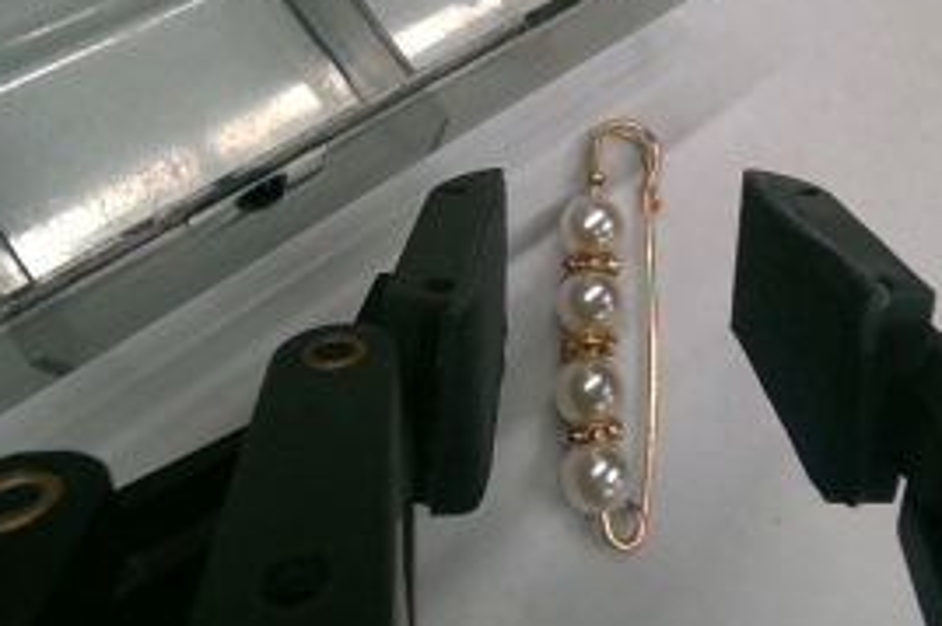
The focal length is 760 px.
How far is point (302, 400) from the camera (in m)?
0.06
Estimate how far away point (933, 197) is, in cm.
16.9
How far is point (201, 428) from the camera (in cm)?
11.2
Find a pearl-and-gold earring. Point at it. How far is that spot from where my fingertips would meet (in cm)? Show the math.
Where the fingertips would meet: pixel (638, 241), depth ≈ 11.2 cm
Pearl-and-gold earring: pixel (600, 487), depth ≈ 12.2 cm
Forward = object depth - fingertip depth = 12.2 - 11.2 = 1.0 cm
Right of the fingertips ≈ -0.5 cm
Down from the fingertips ≈ 4.0 cm
Total distance = sqrt(forward^2 + right^2 + down^2) = sqrt(1.0^2 + (-0.5)^2 + 4.0^2) = 4.2 cm
